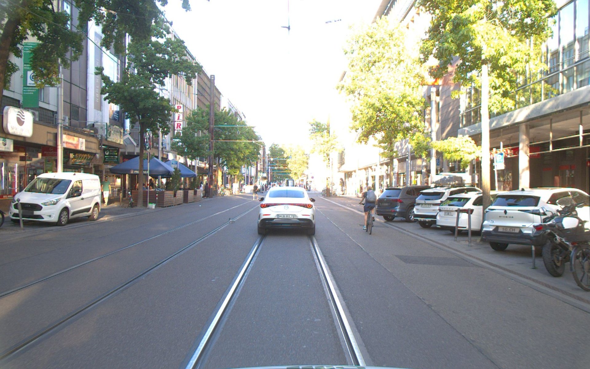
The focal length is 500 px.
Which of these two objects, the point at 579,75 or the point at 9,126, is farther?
the point at 9,126

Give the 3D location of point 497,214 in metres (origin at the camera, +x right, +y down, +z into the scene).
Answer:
(4.98, 0.80, 12.48)

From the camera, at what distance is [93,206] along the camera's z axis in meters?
20.1

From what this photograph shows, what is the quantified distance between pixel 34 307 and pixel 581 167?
22314mm

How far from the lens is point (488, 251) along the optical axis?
1305 centimetres

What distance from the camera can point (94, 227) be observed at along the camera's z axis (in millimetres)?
17793

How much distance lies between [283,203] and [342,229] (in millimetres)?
4125

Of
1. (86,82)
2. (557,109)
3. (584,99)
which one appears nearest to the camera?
(584,99)

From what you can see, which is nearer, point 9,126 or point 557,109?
point 557,109

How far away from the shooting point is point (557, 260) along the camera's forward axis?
9516 millimetres

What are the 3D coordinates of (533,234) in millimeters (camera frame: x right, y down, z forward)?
(4515, 979, 9583)

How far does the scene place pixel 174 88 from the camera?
185ft

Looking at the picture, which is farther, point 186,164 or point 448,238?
point 186,164

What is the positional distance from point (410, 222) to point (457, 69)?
8787 millimetres

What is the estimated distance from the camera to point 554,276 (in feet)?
30.9

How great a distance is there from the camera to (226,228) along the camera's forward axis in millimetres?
17918

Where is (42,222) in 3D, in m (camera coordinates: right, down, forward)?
(-8.92, 1.35, 17.18)

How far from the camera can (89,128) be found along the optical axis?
30.8 m

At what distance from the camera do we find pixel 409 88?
30360 mm

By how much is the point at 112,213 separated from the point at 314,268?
18335 millimetres

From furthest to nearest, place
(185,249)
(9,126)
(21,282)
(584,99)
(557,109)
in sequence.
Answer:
(9,126) > (557,109) > (584,99) > (185,249) > (21,282)

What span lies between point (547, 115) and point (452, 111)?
436 inches

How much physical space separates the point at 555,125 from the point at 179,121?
137ft
